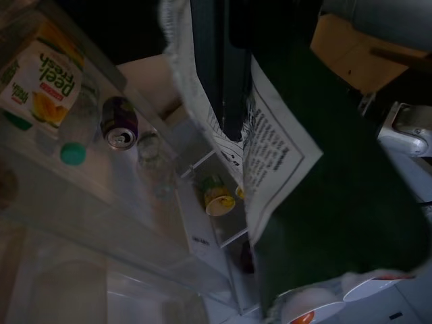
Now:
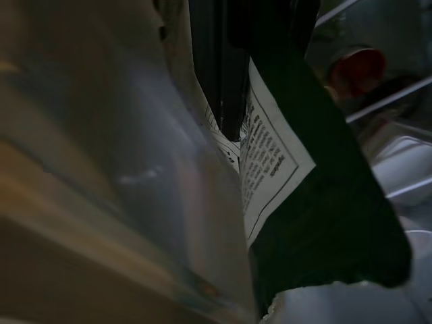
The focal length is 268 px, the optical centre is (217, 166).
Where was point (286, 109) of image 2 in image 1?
on the gripper
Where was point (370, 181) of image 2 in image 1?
on the gripper
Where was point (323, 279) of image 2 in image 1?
on the gripper
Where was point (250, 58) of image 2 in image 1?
on the gripper
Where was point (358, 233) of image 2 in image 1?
on the gripper
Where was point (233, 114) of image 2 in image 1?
on the gripper
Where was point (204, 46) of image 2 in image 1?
on the gripper
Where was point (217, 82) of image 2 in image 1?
on the gripper
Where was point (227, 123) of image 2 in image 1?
on the gripper
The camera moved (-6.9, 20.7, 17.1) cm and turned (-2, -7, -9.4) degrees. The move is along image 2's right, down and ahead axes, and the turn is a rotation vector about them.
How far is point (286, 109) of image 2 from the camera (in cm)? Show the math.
In image 1: it moves with the camera, so can't triangulate
Depth by eye ≈ 6.0 cm
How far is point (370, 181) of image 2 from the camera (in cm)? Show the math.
In image 1: it moves with the camera, so can't triangulate
Depth by eye ≈ 6.1 cm
